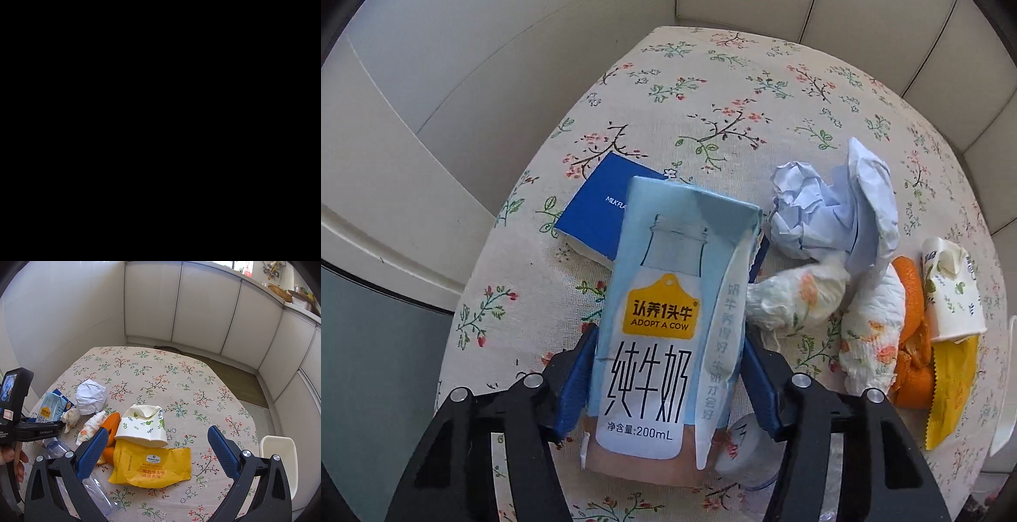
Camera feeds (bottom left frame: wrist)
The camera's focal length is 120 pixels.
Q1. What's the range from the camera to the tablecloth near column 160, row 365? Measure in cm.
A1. 35.6 cm

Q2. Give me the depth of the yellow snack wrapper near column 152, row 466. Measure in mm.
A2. 169 mm

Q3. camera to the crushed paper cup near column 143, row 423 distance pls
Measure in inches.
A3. 8.3 in

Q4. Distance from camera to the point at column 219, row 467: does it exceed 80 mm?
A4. yes

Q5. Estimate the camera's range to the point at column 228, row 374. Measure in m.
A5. 0.837 m

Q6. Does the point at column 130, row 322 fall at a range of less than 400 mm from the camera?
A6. no

